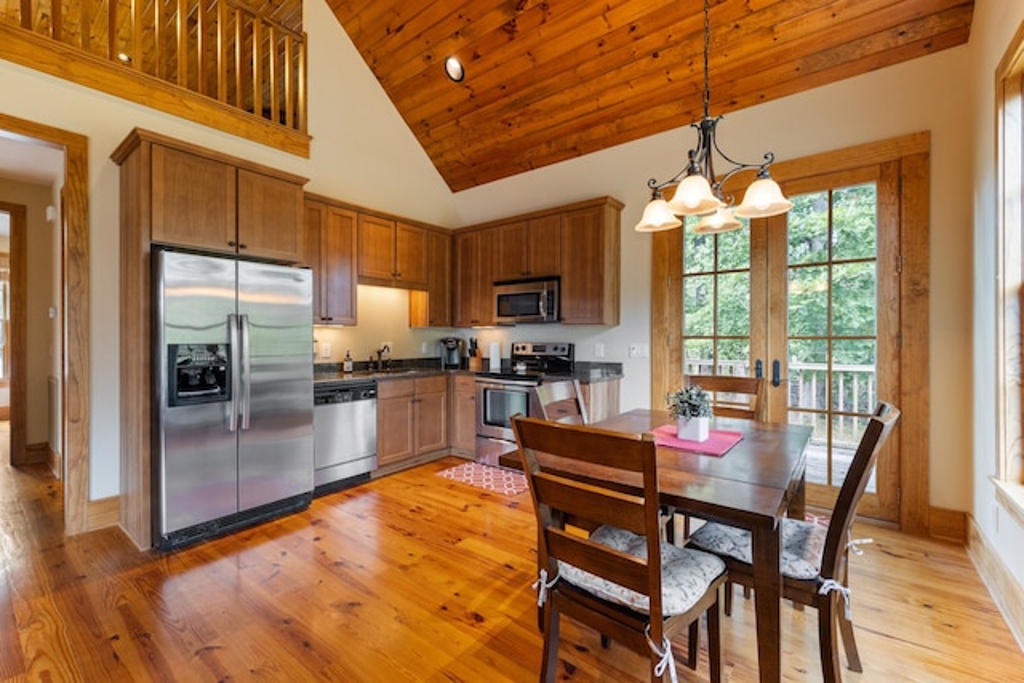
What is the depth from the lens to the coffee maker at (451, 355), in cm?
498.4
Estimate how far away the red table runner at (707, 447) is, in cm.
195.7
